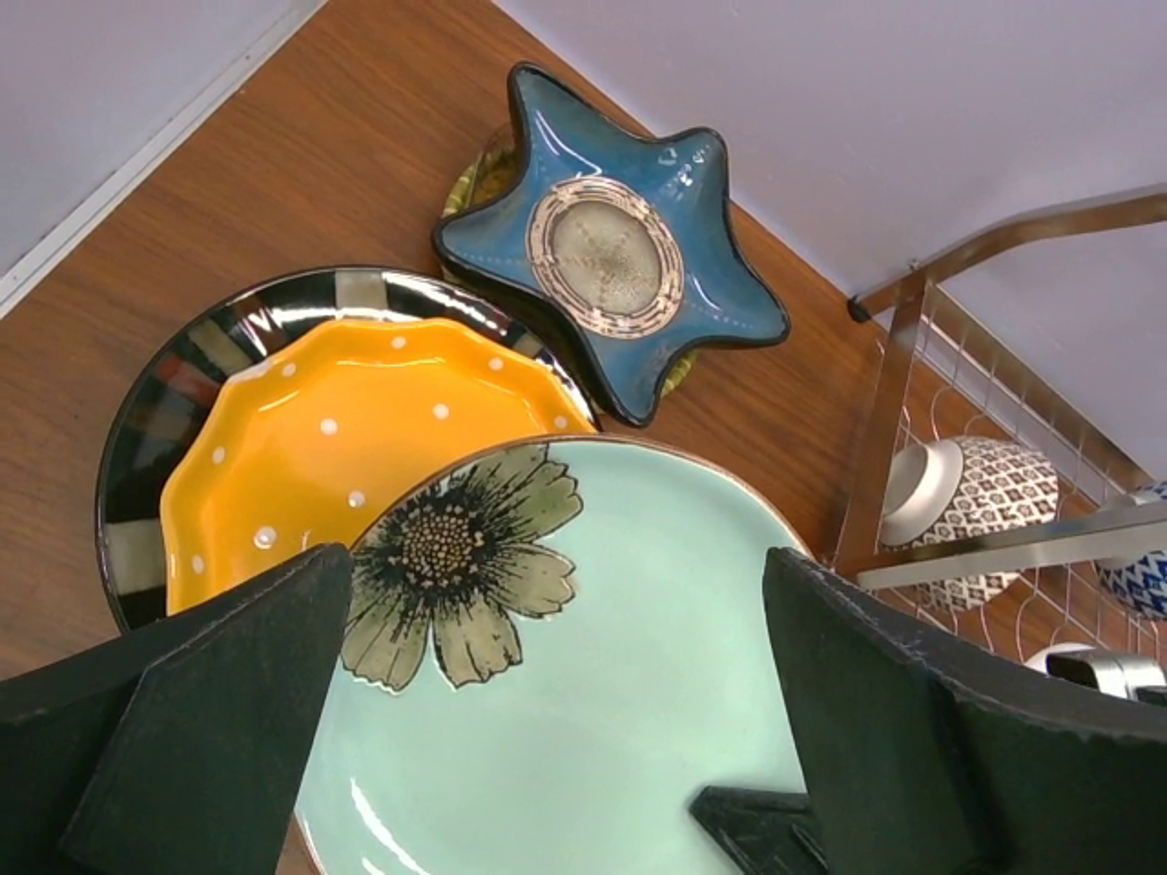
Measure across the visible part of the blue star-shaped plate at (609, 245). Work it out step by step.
Real size ~ 17.1 cm
Edges: (517, 142), (745, 346)
Size in the image = sqrt((745 - 517)**2 + (346 - 142)**2) = 306 px
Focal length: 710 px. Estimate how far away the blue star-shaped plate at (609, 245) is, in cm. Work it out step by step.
Distance from the camera = focal length * real size / size in the image = 710 * 17.1 / 306 = 39.7 cm
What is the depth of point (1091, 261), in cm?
49.0
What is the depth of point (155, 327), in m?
0.329
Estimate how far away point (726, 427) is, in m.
0.481
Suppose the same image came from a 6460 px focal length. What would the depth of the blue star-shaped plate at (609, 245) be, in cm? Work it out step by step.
Distance from the camera = focal length * real size / size in the image = 6460 * 17.1 / 306 = 361.0 cm
